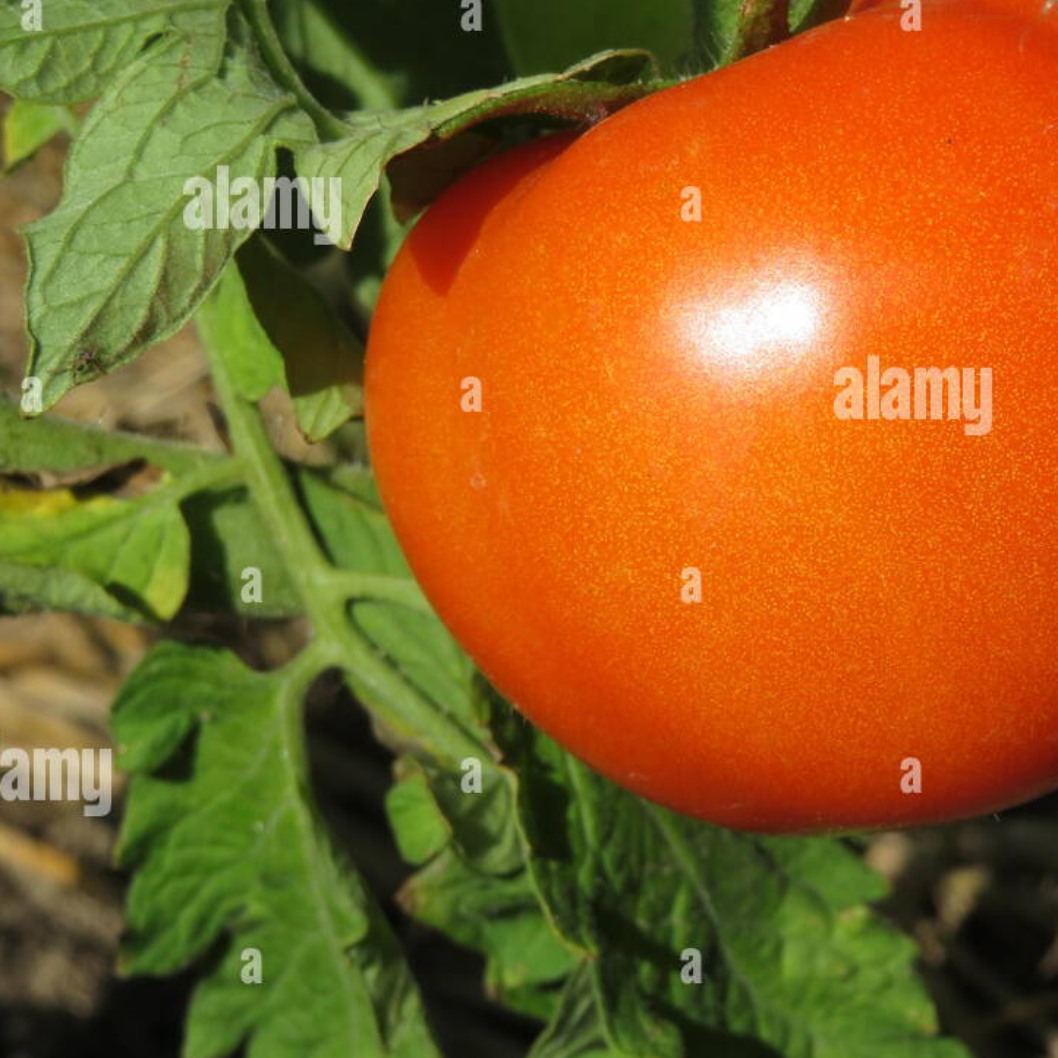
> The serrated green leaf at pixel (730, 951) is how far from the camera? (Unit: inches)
~10.9 in
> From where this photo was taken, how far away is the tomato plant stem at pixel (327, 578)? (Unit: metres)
~0.278 m
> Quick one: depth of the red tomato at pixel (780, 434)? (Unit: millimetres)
~218 mm
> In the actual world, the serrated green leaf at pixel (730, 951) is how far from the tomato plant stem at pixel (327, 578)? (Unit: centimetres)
~5.2 cm
